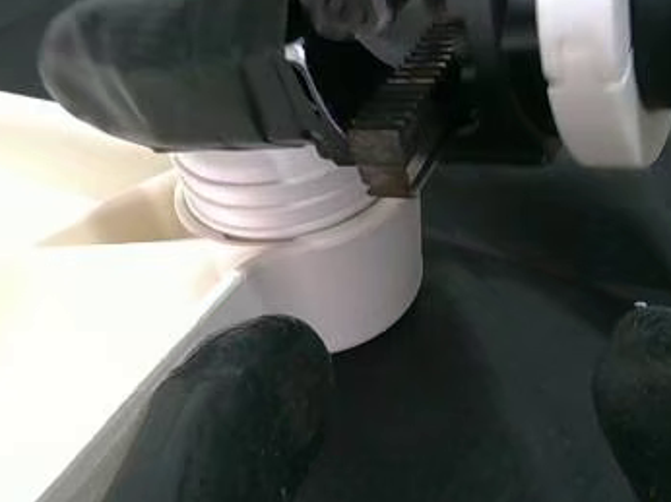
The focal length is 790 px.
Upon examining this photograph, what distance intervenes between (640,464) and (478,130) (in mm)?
52

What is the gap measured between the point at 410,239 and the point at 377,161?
0.068m

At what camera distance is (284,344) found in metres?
0.095

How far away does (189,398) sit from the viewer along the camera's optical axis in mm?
76

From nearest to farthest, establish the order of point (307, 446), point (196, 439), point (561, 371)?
point (196, 439)
point (307, 446)
point (561, 371)

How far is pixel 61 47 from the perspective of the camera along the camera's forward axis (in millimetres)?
131

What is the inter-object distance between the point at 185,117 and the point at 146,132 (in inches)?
0.44

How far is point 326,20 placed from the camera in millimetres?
102

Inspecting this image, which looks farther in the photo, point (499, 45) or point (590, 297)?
point (590, 297)

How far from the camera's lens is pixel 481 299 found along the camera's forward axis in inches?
7.40

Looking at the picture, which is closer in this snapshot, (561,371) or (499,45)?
(499,45)

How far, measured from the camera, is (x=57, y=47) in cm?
13.2

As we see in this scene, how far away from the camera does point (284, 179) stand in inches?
5.69

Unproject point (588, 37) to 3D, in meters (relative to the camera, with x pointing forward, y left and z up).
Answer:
(0.093, -0.030, 0.025)

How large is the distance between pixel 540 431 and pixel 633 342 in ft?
0.250

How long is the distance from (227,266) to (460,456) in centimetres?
5.9

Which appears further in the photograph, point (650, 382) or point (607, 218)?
point (607, 218)

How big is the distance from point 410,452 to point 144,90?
84 millimetres

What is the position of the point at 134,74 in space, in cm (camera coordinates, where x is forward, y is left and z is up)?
(12.1, 2.9, 2.6)

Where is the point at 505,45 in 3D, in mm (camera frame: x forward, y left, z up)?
(104, -22, 27)

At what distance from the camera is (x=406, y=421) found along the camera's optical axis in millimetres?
161

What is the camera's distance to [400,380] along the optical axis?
0.169 m

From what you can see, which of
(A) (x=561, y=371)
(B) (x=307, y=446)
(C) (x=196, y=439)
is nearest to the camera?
(C) (x=196, y=439)
